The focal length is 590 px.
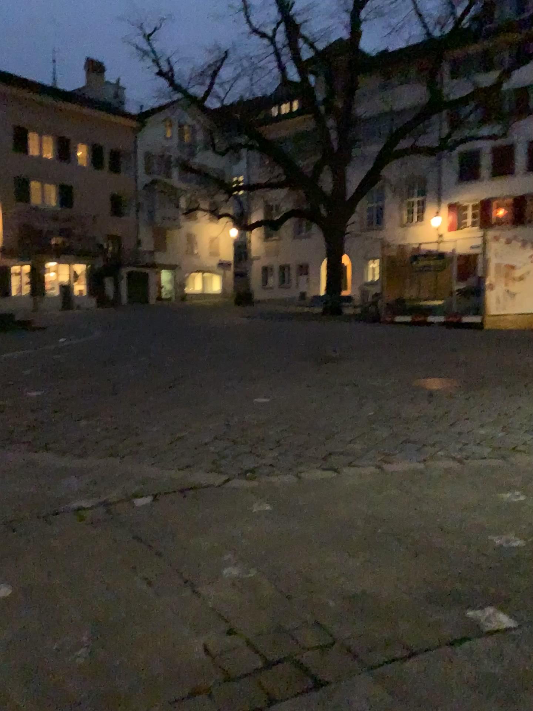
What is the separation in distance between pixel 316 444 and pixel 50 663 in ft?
7.27

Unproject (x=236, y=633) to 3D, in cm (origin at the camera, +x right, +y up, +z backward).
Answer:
(-7, -67, -139)

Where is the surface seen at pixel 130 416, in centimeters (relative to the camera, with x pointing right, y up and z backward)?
(-94, -48, -412)

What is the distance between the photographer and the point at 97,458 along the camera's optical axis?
3.10 m

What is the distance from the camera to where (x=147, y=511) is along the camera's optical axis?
7.51 feet

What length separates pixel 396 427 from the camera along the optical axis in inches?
147

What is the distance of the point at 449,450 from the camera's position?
10.3 feet

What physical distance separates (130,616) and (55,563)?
1.49ft

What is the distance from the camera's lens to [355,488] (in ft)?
8.27

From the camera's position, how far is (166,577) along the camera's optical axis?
1.70 metres

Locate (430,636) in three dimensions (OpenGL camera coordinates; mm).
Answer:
(389, -679, -1389)

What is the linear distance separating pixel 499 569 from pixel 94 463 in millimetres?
2010

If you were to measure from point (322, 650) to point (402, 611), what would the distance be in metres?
0.29

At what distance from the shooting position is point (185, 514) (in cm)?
225

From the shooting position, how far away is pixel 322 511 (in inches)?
88.5

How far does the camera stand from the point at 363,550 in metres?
1.87

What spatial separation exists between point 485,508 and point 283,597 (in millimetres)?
1021

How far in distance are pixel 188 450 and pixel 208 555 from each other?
4.80 feet
